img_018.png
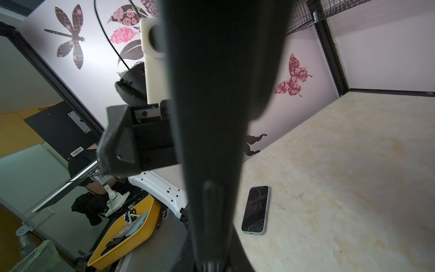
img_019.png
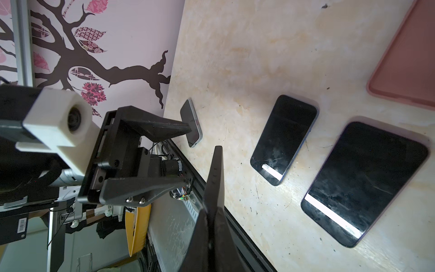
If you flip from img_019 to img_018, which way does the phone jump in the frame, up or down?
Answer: down
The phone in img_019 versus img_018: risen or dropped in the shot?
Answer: risen
